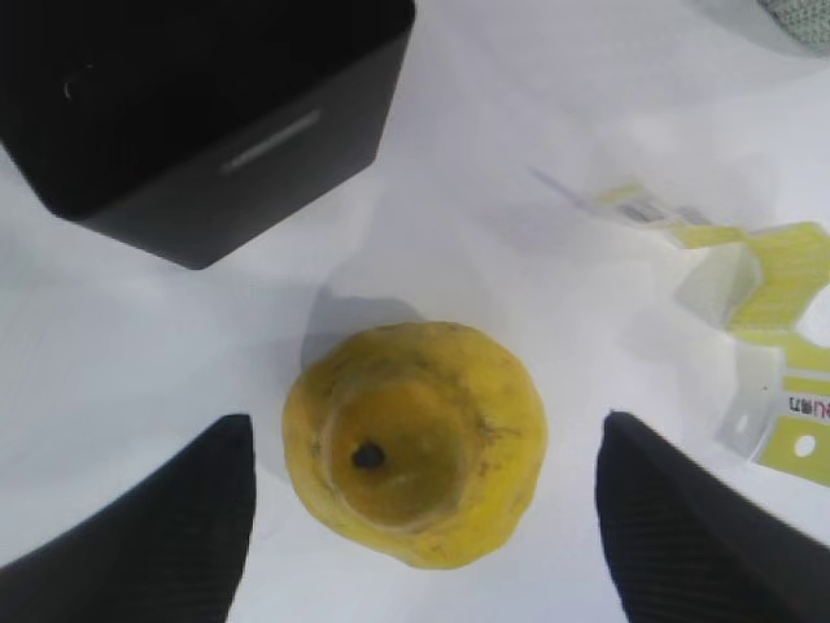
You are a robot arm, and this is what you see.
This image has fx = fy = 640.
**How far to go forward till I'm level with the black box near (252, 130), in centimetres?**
I'd say 1.9 centimetres.

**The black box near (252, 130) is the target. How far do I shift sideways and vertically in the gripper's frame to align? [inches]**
It's 1.3 inches left and 2.3 inches up in the gripper's frame.

